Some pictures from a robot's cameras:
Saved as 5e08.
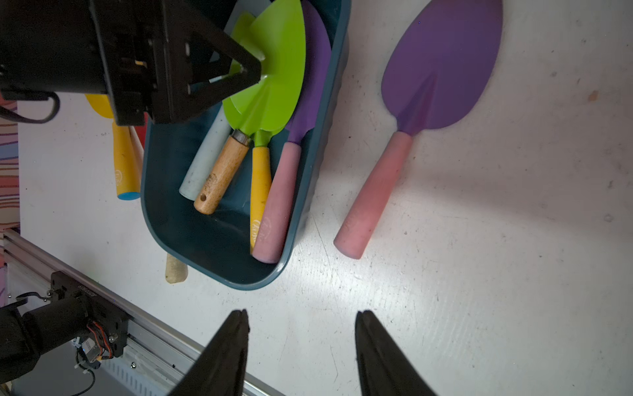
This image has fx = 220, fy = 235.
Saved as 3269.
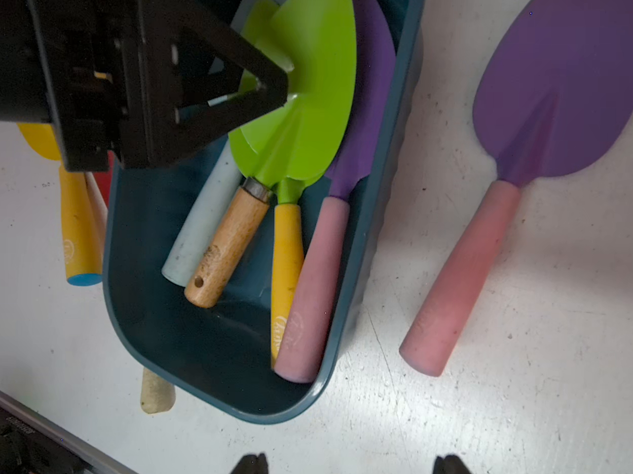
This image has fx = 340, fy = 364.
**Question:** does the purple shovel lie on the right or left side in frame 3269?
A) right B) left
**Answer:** A) right

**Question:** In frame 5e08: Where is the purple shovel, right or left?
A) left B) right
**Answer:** B) right

